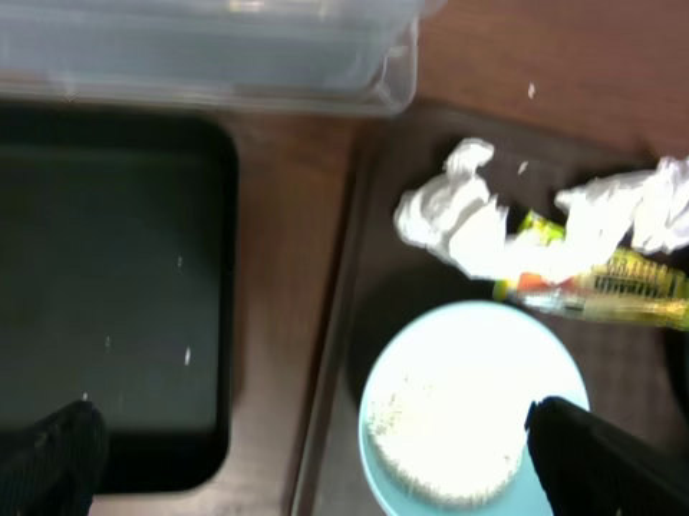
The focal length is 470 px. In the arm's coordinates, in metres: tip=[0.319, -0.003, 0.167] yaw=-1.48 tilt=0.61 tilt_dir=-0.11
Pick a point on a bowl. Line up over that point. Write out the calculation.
Bowl: at (500, 337)
Where the gripper would land: (268, 359)
Gap right in the picture ~ 0.121 m
Gap up in the picture ~ 0.014 m
Picture right, in the arm's axes = (cos(yaw), sin(yaw)) = (cos(-1.48), sin(-1.48)) = (0.091, -0.996)
Picture up, in the arm's axes = (-sin(yaw), cos(yaw)) = (0.996, 0.091)
Move = gap right * picture right + gap up * picture up = 0.121 * (0.091, -0.996) + 0.014 * (0.996, 0.091) = (0.025, -0.119) m
Goal = tip + move = (0.319, -0.003) + (0.025, -0.119) = (0.344, -0.122) m
Length of the move = sqrt(0.025**2 + (-0.119)**2) = 0.122 m
Lined up already (within 0.02 m)? 0.122 >= 0.02, so no
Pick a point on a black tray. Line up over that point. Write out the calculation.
Black tray: at (43, 215)
Where the gripper would land: (268, 359)
Gap right in the picture ~ -0.127 m
Gap up in the picture ~ 0.078 m
Picture right, in the arm's axes = (cos(yaw), sin(yaw)) = (cos(-1.48), sin(-1.48)) = (0.091, -0.996)
Picture up, in the arm's axes = (-sin(yaw), cos(yaw)) = (0.996, 0.091)
Move = gap right * picture right + gap up * picture up = -0.127 * (0.091, -0.996) + 0.078 * (0.996, 0.091) = (0.066, 0.134) m
Goal = tip + move = (0.319, -0.003) + (0.066, 0.134) = (0.385, 0.131) m
Length of the move = sqrt(0.066**2 + 0.134**2) = 0.149 m
Lined up already (within 0.02 m)? 0.149 >= 0.02, so no
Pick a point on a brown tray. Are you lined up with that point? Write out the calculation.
Brown tray: at (394, 284)
Where the gripper would land: (268, 359)
Gap right in the picture ~ 0.072 m
Gap up in the picture ~ 0.044 m
Picture right, in the arm's axes = (cos(yaw), sin(yaw)) = (cos(-1.48), sin(-1.48)) = (0.091, -0.996)
Picture up, in the arm's axes = (-sin(yaw), cos(yaw)) = (0.996, 0.091)
Move = gap right * picture right + gap up * picture up = 0.072 * (0.091, -0.996) + 0.044 * (0.996, 0.091) = (0.050, -0.068) m
Goal = tip + move = (0.319, -0.003) + (0.050, -0.068) = (0.369, -0.071) m
Length of the move = sqrt(0.050**2 + (-0.068)**2) = 0.084 m
Lined up (within 0.02 m)? 0.084 >= 0.02, so no
